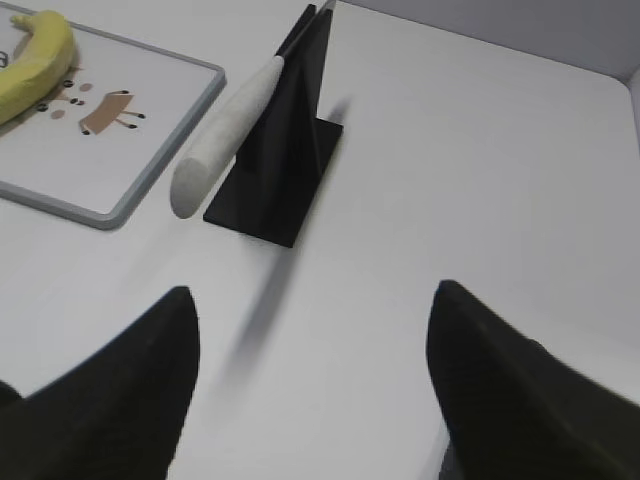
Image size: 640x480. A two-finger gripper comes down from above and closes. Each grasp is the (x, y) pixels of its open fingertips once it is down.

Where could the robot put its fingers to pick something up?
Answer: [[209, 109], [292, 142]]

